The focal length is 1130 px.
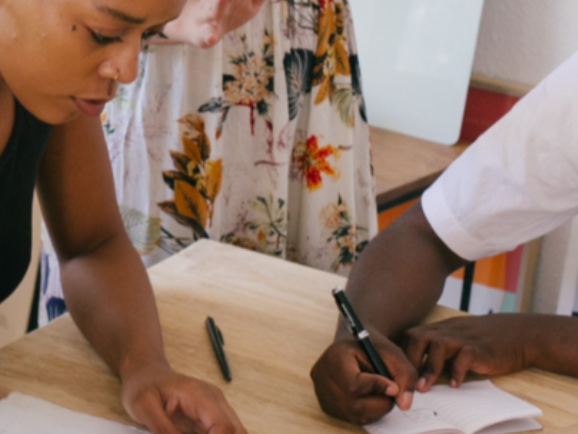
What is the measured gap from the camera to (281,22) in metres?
1.84

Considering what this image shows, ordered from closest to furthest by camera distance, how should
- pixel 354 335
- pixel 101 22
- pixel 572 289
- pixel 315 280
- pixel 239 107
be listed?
pixel 101 22 → pixel 354 335 → pixel 315 280 → pixel 239 107 → pixel 572 289

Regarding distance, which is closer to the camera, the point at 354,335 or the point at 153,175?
the point at 354,335

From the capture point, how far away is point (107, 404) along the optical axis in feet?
3.87

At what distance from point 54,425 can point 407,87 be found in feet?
5.78

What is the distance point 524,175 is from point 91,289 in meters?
0.59

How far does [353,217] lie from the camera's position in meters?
1.97

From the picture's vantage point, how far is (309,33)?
1.88 metres

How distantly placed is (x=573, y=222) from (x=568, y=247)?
8 cm

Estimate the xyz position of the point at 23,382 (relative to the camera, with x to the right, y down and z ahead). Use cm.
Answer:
(-29, 18, 119)

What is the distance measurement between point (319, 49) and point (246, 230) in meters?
0.32

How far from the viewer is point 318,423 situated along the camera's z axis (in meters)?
1.18

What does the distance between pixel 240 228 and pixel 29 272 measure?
0.94m

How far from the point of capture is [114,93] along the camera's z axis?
1.19m

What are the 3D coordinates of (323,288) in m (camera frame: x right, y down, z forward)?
(0.04, 0.09, 1.50)

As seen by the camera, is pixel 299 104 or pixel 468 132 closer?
pixel 299 104

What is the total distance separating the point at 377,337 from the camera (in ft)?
4.28

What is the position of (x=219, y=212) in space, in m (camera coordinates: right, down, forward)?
(-0.11, -0.01, 1.84)

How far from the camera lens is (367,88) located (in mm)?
2776

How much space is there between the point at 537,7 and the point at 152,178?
1.29 meters

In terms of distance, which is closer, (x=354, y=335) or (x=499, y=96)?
(x=354, y=335)

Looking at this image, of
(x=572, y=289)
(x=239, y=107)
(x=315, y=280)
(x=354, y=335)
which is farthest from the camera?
(x=572, y=289)

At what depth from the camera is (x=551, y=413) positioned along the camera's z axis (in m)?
1.26
